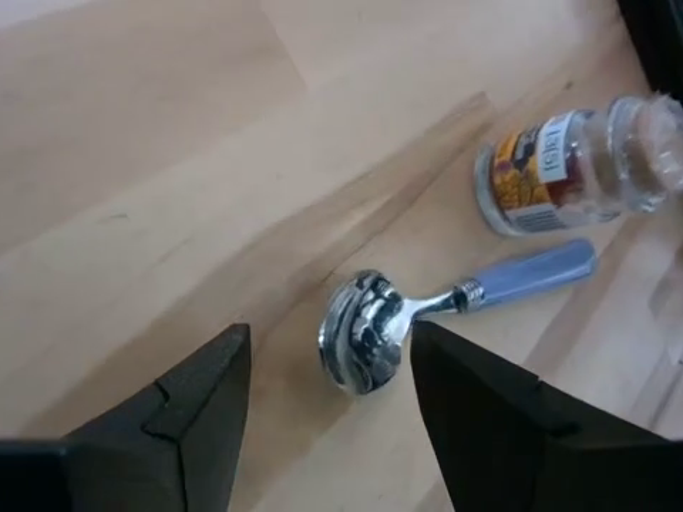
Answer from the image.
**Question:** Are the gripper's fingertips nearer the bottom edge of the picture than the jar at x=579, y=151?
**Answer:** Yes

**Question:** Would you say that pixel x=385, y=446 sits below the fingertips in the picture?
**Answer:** Yes

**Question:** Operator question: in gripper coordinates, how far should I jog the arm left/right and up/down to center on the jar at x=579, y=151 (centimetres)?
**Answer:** Right by 8.6 centimetres, up by 3.7 centimetres

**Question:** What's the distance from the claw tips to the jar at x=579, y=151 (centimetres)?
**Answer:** About 11.1 centimetres

